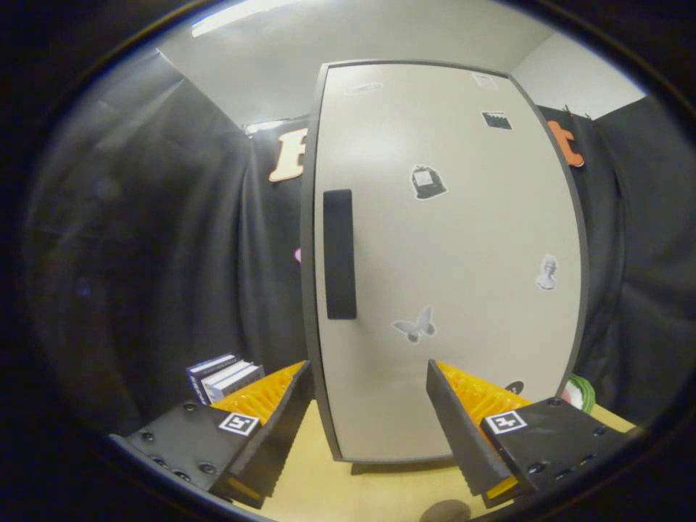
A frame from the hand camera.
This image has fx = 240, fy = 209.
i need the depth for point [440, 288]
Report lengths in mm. 230 millimetres.
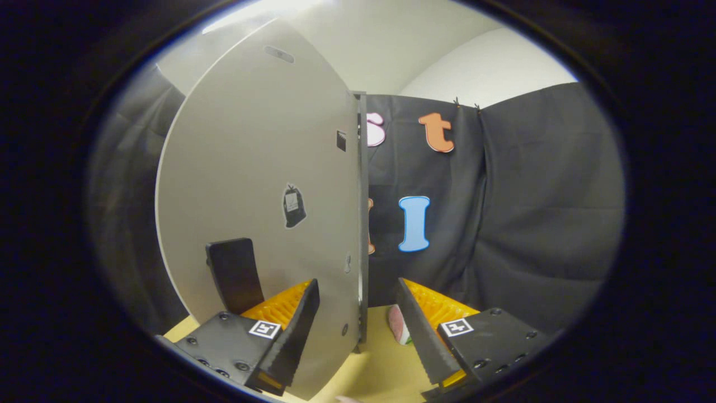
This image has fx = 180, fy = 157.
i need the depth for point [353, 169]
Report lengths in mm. 346 millimetres.
